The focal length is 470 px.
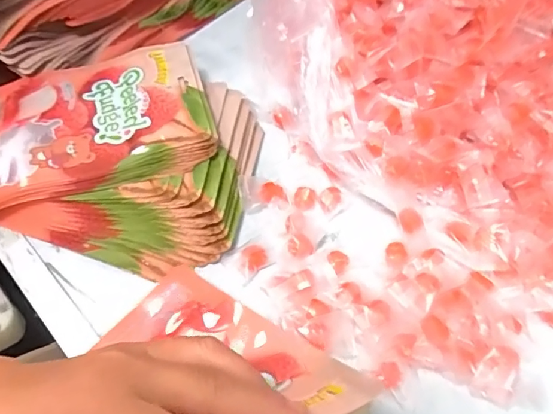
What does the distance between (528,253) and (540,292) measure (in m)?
0.042

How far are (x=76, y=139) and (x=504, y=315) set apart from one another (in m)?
0.382

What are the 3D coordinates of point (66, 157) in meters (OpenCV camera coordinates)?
(-0.180, -0.042, 0.401)

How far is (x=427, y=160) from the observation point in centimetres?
39.9

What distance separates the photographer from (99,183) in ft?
1.279

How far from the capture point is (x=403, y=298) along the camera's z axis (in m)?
0.356

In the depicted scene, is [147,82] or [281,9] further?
[147,82]

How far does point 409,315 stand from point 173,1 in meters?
0.433

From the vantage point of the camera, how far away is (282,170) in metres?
0.452

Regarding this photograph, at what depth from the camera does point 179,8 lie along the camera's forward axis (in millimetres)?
553

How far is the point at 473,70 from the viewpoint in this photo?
42.2 centimetres

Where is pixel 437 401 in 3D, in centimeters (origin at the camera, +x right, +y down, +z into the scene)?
(11.7, 14.1, 33.9)

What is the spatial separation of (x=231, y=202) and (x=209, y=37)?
26.5 centimetres

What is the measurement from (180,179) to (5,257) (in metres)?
0.160

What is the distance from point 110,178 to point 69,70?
15.8 centimetres

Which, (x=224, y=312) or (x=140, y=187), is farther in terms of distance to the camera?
(x=140, y=187)

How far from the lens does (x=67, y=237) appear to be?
0.395 metres

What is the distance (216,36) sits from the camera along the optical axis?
569mm

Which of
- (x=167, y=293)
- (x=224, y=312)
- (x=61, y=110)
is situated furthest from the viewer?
(x=61, y=110)

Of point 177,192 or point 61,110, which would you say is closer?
point 177,192

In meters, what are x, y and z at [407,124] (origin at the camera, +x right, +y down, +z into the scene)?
(0.114, -0.071, 0.406)

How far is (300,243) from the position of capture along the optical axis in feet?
1.262

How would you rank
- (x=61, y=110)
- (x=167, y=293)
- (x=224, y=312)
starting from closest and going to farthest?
1. (x=224, y=312)
2. (x=167, y=293)
3. (x=61, y=110)
